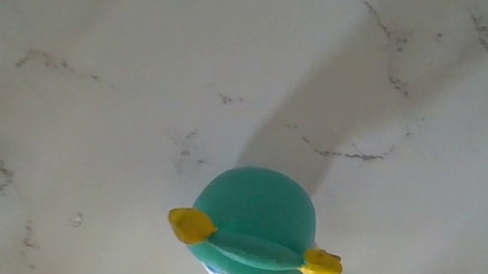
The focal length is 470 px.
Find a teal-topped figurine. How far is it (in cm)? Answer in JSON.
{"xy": [248, 227], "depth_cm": 9.8}
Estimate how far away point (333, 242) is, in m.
0.14
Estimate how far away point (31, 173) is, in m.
0.14
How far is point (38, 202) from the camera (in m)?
0.14
